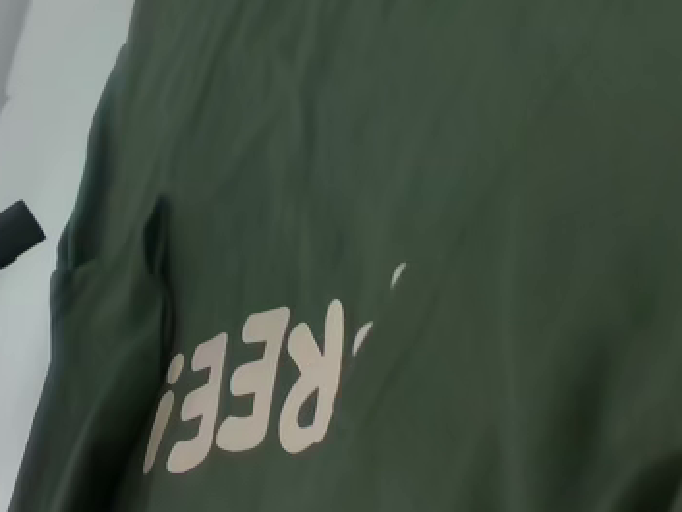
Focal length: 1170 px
| camera depth of the point at (302, 151) | 455 mm |
| depth of the point at (228, 228) | 489 mm |
| the point at (302, 151) → the point at (228, 228) length | 55 mm |
| measured depth of the point at (70, 153) | 760 mm |
